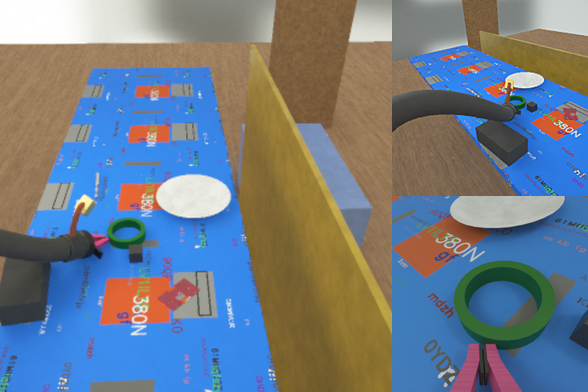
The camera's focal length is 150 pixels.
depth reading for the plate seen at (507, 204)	32.5 centimetres.
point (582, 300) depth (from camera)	16.8 centimetres.
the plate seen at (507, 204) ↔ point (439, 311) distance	28.4 centimetres.
